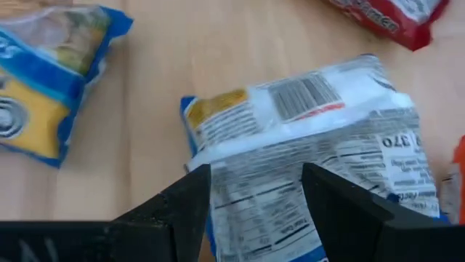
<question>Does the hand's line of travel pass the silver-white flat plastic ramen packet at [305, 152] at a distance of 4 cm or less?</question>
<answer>yes</answer>
